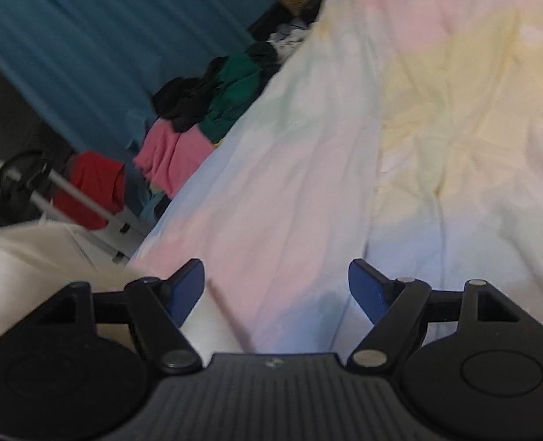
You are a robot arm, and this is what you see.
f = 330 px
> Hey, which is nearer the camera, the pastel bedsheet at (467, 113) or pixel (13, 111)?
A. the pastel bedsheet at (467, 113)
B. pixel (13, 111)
A
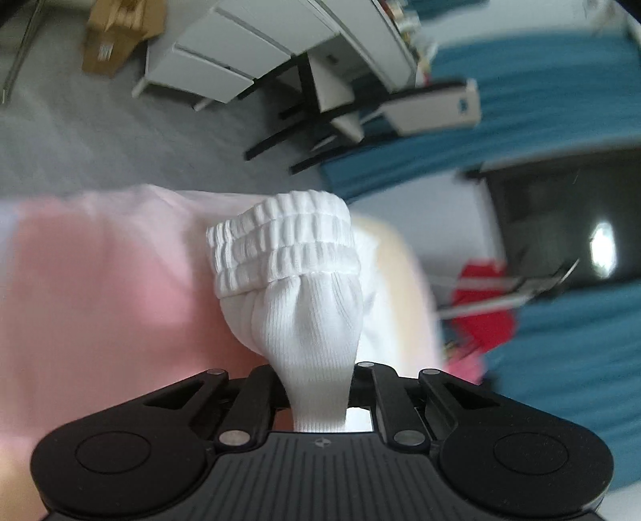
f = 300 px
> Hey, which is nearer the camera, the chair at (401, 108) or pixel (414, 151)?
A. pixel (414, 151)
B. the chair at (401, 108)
B
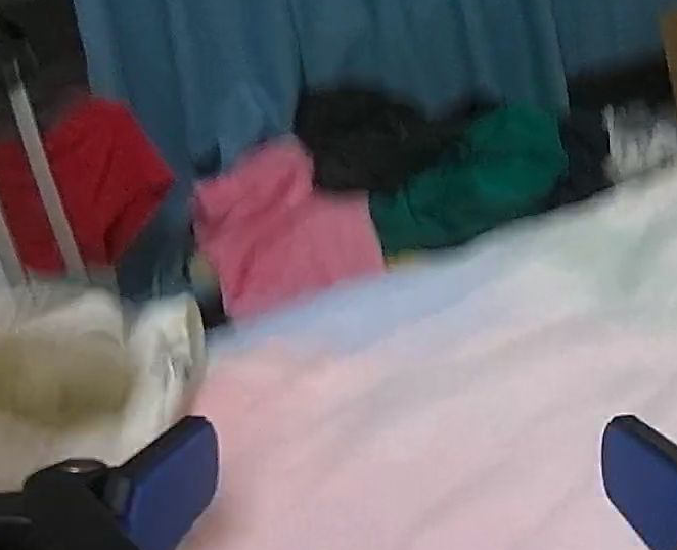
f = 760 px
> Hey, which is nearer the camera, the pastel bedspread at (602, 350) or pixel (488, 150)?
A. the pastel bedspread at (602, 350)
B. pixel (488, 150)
A
